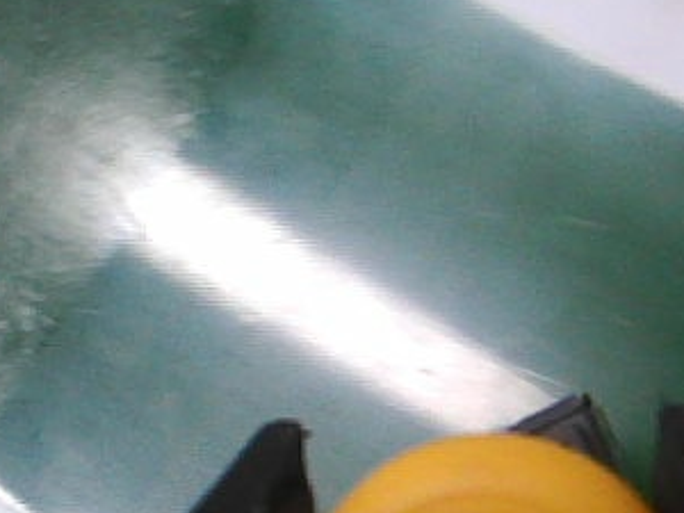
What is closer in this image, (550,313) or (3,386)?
(550,313)

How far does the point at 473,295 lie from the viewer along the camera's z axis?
24.5 centimetres

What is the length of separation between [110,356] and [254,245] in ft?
0.13

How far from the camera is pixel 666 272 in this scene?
9.31 inches

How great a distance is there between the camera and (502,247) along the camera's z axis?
0.24m

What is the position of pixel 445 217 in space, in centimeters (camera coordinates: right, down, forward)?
(2.3, -0.9, 24.8)

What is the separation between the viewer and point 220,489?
0.328 feet

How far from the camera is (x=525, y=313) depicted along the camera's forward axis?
0.792ft

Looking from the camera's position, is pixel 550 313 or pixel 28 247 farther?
pixel 28 247

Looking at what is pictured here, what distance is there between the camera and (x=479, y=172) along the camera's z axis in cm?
24.8

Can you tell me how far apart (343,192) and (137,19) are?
6.6cm

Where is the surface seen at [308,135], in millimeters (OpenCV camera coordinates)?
(-8, -28, 257)

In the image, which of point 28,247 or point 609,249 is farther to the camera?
point 28,247

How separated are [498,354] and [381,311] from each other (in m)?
0.03

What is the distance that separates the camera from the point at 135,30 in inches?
10.62

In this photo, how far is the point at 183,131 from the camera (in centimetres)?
26.4

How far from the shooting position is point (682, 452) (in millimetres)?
100

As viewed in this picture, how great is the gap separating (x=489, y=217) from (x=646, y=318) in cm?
4.1

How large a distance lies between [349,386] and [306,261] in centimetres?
2.9

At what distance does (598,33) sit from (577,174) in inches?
3.66

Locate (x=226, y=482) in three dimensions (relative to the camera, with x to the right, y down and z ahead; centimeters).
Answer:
(-1.0, 2.0, 10.1)
